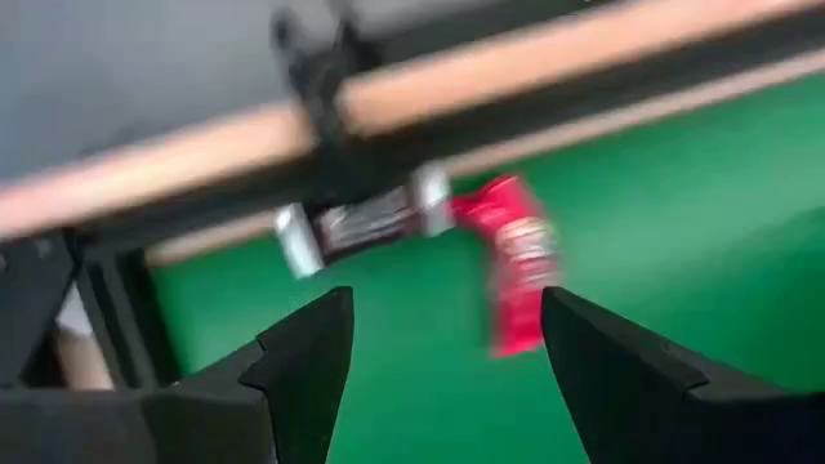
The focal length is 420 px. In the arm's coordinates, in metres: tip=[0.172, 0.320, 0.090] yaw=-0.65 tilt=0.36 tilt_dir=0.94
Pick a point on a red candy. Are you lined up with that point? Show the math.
Red candy: pixel (499, 212)
Going straight down, the gripper lands at: (438, 278)
Offset right in the picture ≈ 0.028 m
Offset up in the picture ≈ 0.031 m
Picture right, in the arm's axes = (cos(yaw), sin(yaw)) = (cos(-0.65), sin(-0.65)) = (0.796, -0.605)
Picture up, in the arm's axes = (-sin(yaw), cos(yaw)) = (0.605, 0.796)
Move = offset right × picture right + offset up × picture up = 0.028 × (0.796, -0.605) + 0.031 × (0.605, 0.796) = (0.041, 0.008) m
New position = tip + move = (0.172, 0.320) + (0.041, 0.008) = (0.213, 0.328) m
Length of the move = √(0.041² + 0.008²) = 0.042 m
Lined up (within 0.02 m)? 0.042 ≥ 0.02, so no
